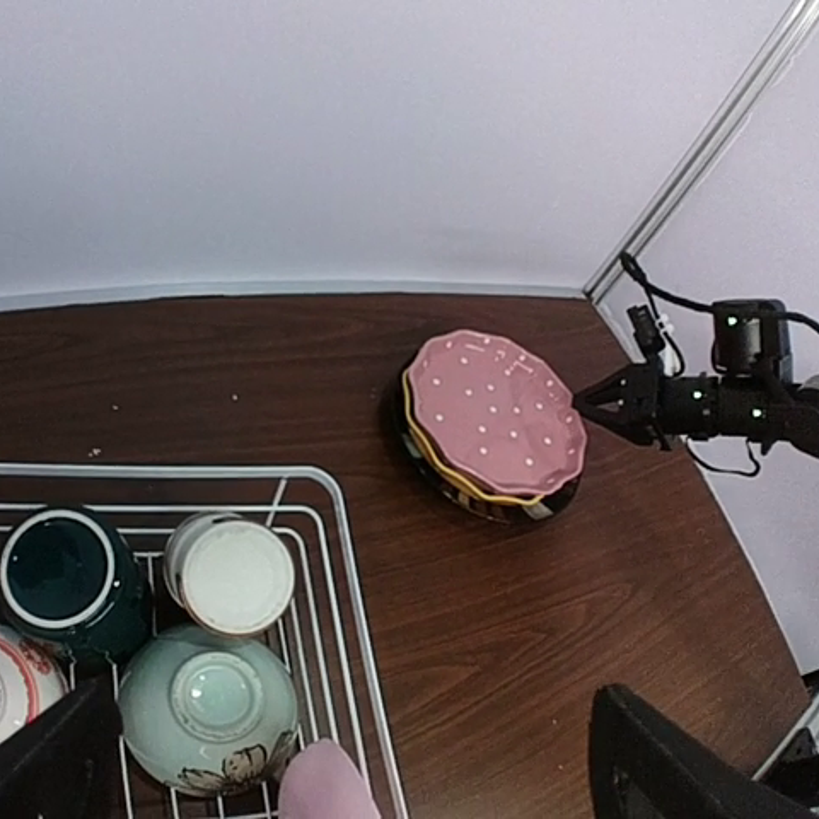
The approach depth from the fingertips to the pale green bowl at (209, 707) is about 134 mm.
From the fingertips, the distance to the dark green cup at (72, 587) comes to 240 mm.
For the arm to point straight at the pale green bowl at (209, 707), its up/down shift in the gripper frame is 174 mm down.
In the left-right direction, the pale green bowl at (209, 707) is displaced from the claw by 80 mm to the left.
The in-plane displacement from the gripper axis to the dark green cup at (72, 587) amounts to 151 mm to the left and 107 mm down.
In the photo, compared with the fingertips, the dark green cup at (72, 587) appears higher.
